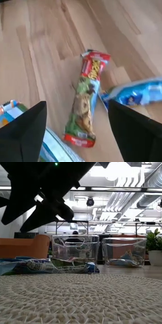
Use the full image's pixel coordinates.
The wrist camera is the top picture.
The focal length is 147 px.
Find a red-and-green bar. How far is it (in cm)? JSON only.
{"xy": [86, 101], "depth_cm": 17.8}
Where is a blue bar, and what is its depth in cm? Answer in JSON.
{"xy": [156, 92], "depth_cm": 17.8}
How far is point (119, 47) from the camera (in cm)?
23.5
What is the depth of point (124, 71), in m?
0.217
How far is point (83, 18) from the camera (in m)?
0.269
